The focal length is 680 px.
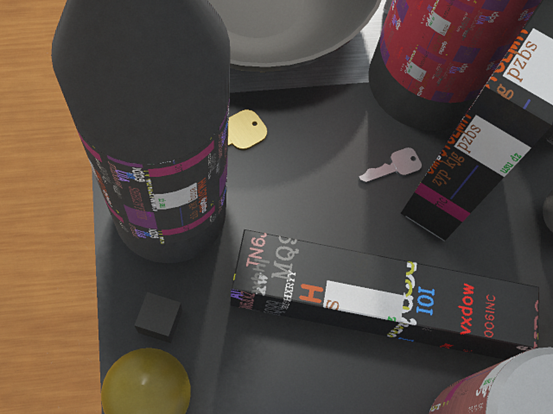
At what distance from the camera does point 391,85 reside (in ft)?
1.569

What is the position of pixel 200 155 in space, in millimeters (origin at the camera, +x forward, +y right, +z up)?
(323, -36, 24)

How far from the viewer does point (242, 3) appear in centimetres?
53.1

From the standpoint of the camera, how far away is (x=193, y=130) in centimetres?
29.7

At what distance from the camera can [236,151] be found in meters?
0.484

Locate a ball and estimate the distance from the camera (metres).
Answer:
(146, 385), 0.369 metres

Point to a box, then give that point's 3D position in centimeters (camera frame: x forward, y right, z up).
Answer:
(511, 110), at (32.7, 11.3, 4.6)

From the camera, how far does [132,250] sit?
1.470ft

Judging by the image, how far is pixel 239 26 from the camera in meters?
0.522

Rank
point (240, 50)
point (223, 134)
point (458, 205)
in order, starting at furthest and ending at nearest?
point (240, 50) → point (458, 205) → point (223, 134)

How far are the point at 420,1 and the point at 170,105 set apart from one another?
0.648 ft

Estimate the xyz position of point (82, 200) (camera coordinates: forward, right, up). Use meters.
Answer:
(1.196, -0.343, 0.011)

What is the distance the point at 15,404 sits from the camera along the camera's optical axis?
1.058 m

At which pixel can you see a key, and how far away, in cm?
(397, 166), 48.5 cm

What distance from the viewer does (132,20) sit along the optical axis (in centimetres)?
24.4

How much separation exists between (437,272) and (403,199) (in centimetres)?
7.8

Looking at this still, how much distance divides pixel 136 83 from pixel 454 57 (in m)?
0.231

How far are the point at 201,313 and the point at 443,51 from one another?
0.224 metres

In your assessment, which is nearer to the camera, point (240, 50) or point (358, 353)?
point (358, 353)
